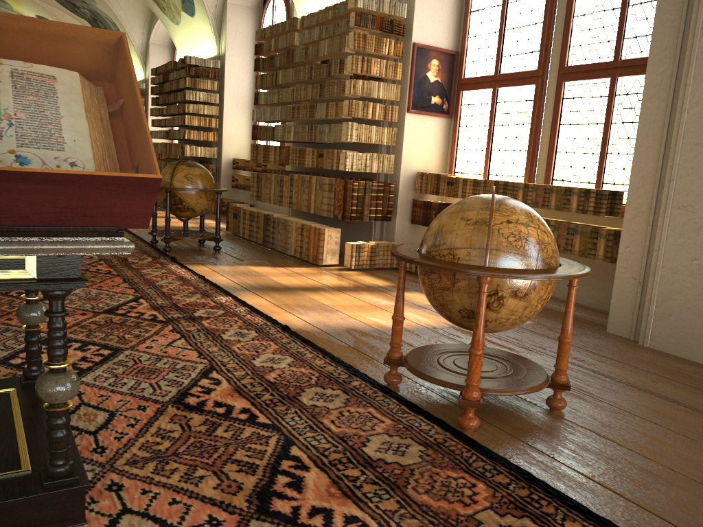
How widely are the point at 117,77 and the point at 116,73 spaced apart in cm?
2

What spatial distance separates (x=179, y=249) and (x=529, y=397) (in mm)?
6742

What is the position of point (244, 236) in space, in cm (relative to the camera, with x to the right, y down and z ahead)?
(-197, -72, 1123)

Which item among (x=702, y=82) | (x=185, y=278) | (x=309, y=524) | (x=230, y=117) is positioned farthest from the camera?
(x=230, y=117)

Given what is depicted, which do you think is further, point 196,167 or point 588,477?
point 196,167

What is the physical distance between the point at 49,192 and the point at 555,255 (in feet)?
9.38

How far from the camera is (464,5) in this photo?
9.24 metres

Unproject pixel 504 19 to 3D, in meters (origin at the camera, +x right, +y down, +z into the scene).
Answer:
(2.15, -3.59, 8.54)

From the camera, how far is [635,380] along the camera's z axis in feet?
15.8

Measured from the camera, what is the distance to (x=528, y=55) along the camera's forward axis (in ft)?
26.9

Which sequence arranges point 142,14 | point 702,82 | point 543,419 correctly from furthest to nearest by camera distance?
point 142,14 → point 702,82 → point 543,419

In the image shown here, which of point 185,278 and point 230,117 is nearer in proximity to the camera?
point 185,278

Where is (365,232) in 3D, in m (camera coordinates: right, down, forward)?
(0.23, -0.71, 9.96)

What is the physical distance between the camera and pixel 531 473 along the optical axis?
311 centimetres

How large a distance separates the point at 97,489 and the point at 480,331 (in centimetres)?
214

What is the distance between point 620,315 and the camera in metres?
6.17

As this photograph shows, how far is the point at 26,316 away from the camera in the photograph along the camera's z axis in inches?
128

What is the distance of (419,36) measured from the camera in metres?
8.96

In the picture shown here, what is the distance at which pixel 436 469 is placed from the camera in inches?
122

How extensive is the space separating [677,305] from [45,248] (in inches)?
211

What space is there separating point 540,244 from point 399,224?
19.1ft

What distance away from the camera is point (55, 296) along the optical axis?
225 centimetres

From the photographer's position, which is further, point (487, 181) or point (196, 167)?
point (196, 167)
